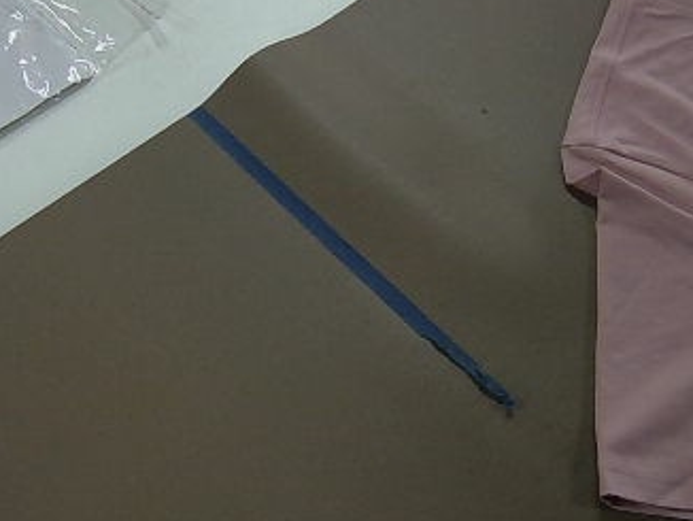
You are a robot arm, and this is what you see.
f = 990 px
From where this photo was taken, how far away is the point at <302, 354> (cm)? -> 48.8 cm
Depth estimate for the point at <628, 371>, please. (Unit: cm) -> 47.6 cm
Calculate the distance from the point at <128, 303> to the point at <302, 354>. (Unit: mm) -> 96 mm
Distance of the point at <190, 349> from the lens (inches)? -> 19.4 in
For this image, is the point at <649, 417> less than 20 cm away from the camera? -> no
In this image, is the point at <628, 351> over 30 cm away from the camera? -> yes
